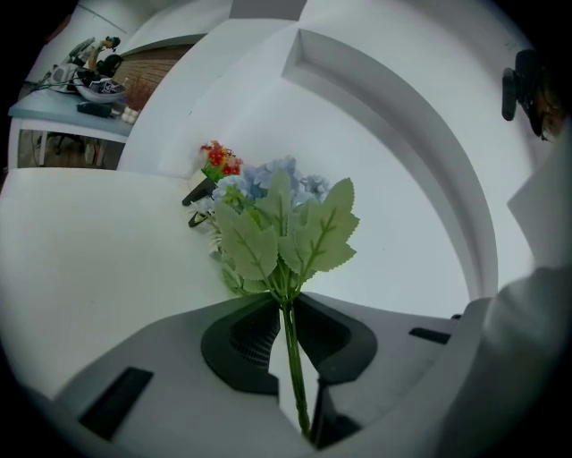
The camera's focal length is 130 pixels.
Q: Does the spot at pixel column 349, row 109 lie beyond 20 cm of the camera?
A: Yes
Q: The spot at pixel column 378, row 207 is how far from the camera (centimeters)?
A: 42.3 cm
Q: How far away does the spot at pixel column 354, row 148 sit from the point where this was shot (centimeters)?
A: 40.2 cm
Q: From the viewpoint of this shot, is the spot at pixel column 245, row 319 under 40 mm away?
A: No
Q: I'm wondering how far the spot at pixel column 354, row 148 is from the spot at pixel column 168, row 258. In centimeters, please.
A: 59.3 cm
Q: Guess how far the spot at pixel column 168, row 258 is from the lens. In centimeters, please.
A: 18.8 cm
